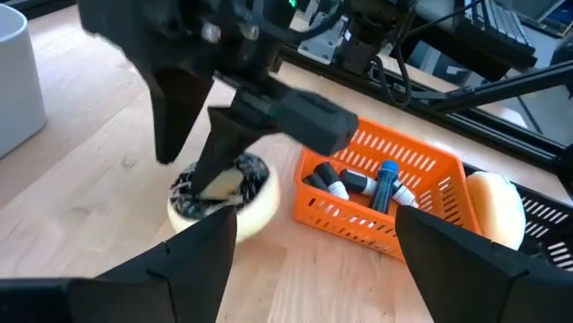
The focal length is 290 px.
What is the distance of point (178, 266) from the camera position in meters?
0.06

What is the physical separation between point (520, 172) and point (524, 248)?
0.508 ft

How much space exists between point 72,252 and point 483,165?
46.5cm

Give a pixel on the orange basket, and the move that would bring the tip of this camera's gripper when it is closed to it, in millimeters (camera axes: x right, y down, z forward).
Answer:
(376, 193), offset (71, 8, 158)

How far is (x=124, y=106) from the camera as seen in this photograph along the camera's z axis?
277mm

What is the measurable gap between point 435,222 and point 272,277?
0.491ft

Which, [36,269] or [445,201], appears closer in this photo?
[36,269]

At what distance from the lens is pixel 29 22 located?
12.38 inches

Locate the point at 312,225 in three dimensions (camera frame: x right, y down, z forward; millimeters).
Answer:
(19, 51, 243)

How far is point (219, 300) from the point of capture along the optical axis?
0.09 m

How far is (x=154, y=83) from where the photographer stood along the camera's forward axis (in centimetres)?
17.6

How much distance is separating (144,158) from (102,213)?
0.188ft

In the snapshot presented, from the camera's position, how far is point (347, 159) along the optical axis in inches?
12.05

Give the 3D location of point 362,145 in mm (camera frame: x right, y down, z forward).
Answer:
(74, -19, 294)

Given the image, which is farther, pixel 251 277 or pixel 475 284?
pixel 251 277

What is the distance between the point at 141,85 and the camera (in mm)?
302

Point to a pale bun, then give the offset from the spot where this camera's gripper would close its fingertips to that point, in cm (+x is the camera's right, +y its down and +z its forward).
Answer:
(495, 206), offset (14.9, 1.4, 11.1)

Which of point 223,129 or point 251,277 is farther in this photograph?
point 251,277

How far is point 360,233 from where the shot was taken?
234mm
